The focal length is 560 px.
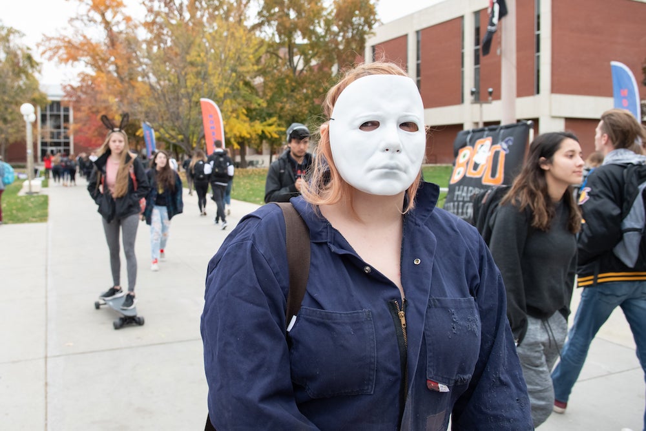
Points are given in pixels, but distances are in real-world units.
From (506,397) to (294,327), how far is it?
28.8 inches

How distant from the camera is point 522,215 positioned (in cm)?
296

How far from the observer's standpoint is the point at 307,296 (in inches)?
58.3

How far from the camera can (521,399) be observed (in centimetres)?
174

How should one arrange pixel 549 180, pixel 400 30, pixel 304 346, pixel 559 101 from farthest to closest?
1. pixel 400 30
2. pixel 559 101
3. pixel 549 180
4. pixel 304 346

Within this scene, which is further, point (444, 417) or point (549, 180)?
point (549, 180)

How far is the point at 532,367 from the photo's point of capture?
2.85m

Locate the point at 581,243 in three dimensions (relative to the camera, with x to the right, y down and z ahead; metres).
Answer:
(1.60, 0.17, 3.46)

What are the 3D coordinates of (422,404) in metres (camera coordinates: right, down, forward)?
(0.27, 0.52, 1.54)

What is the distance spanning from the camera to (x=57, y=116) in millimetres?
74938

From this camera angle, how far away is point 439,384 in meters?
1.54

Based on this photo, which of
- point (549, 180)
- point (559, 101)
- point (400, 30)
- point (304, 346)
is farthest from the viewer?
point (400, 30)

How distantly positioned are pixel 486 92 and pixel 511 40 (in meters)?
33.6

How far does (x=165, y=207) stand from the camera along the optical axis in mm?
8336

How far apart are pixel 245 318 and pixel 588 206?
2773 millimetres

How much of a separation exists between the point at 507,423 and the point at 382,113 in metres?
1.01

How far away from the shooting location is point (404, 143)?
1.69 metres

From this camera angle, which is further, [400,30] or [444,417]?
[400,30]

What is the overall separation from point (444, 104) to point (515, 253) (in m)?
44.5

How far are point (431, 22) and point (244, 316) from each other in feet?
158

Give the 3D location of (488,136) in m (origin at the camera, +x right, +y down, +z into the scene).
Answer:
(1.78, -0.85, 6.04)

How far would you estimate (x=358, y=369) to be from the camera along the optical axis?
4.69 ft

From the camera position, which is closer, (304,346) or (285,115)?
(304,346)
